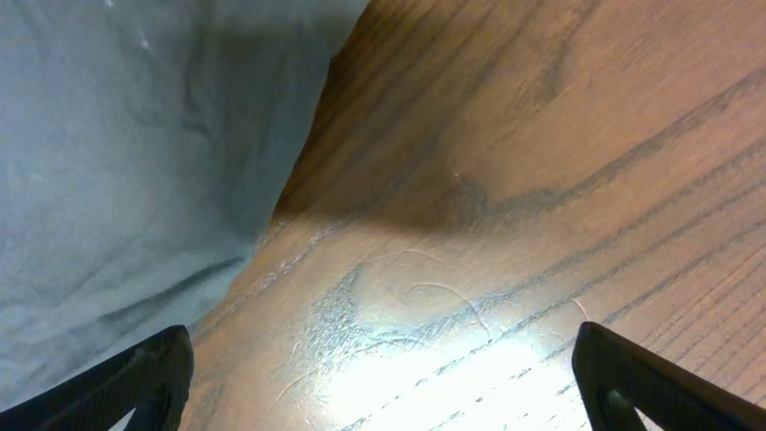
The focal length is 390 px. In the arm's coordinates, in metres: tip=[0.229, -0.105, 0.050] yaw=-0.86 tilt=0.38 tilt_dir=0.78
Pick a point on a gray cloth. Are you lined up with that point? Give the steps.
Gray cloth: pixel (160, 90)
Where the gripper would land: (384, 292)
Gap right in the picture ≈ -0.089 m
Gap up in the picture ≈ 0.081 m
Picture right, in the arm's axes = (cos(yaw), sin(yaw)) = (cos(-0.86), sin(-0.86)) = (0.652, -0.758)
Picture up, in the arm's axes = (-sin(yaw), cos(yaw)) = (0.758, 0.652)
Move = gap right × picture right + gap up × picture up = -0.089 × (0.652, -0.758) + 0.081 × (0.758, 0.652) = (0.003, 0.120) m
Goal = tip + move = (0.229, -0.105) + (0.003, 0.120) = (0.232, 0.015) m
Length of the move = √(0.003² + 0.120²) = 0.120 m
Lined up (within 0.02 m)? 0.120 ≥ 0.02, so no
